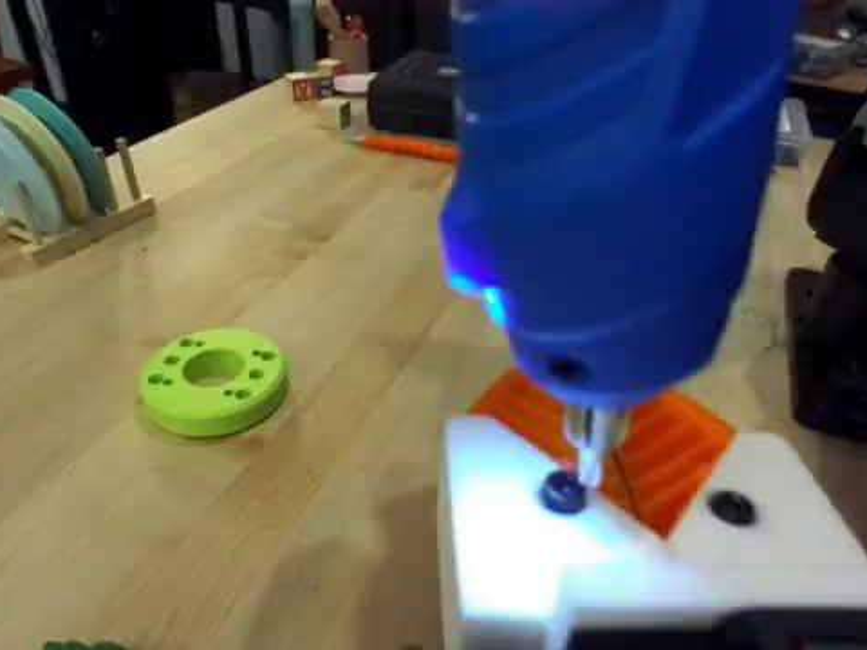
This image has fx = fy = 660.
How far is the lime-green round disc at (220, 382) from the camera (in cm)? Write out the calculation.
Real size ≈ 8.7 cm
Edge pixels: (141, 382), (286, 382)
Size in the image = 286 − 141 = 145 px
Distance = focal length × real size ÷ size in the image = 660 × 8.7 ÷ 145 = 39.6 cm
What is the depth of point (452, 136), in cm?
79.5
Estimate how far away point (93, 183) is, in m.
0.556
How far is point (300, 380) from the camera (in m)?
0.437
